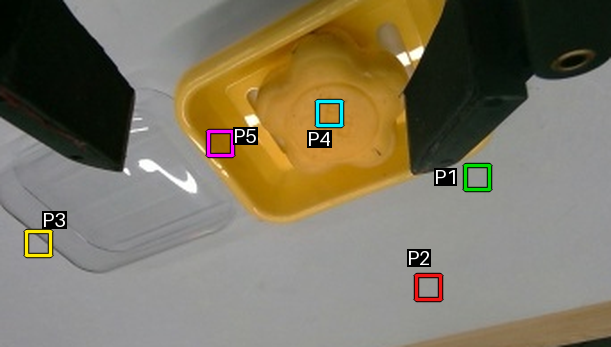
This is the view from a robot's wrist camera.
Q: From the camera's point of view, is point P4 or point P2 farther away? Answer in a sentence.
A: Checking point P2 against point P4, the farther from the camera turns out to be point P2.
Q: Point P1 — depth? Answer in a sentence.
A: The z-distance from the camera to point P1 is 8.9 inches.
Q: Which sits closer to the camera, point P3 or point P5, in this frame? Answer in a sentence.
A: Measured from the camera, the closer of point P3 and point P5 is point P5.
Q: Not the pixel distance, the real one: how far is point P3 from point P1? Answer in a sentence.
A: Measured point to point, point P3 and point P1 are 12.2 inches apart.
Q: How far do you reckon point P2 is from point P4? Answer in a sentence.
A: The real-world distance between point P2 and point P4 is approximately 7.5 inches.
